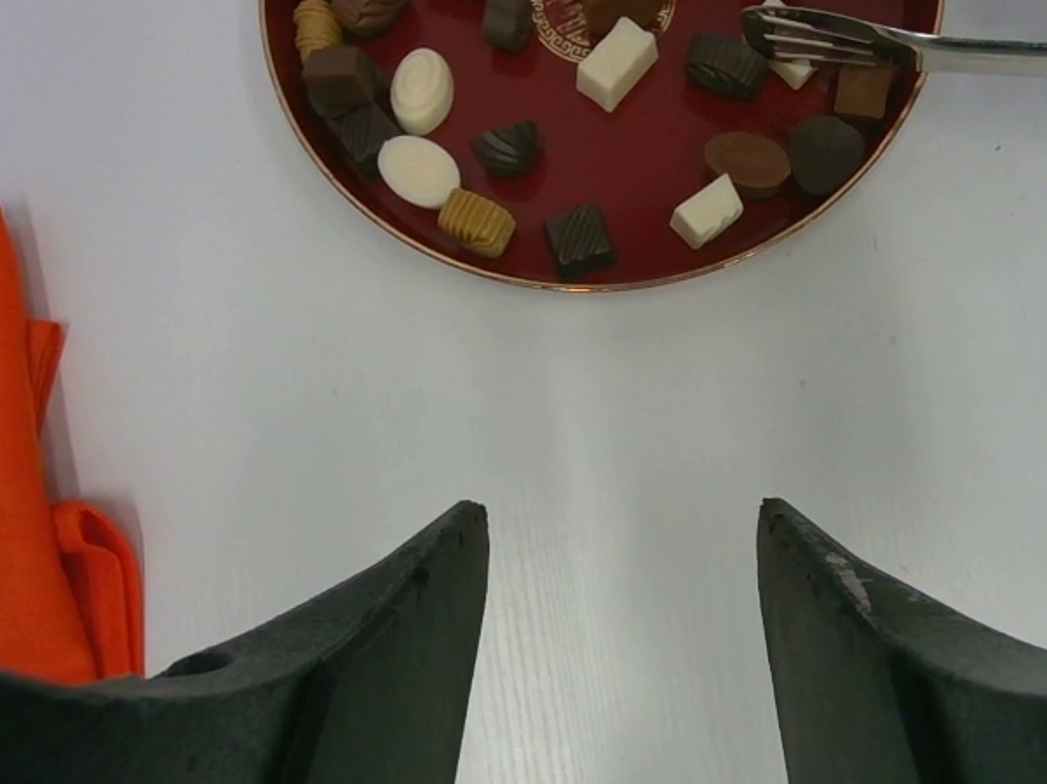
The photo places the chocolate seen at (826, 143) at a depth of 31.5 centimeters.
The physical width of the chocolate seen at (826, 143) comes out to 3.1 centimeters.
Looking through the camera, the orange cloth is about 30.2 centimeters away.
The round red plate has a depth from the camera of 33.6 centimeters.
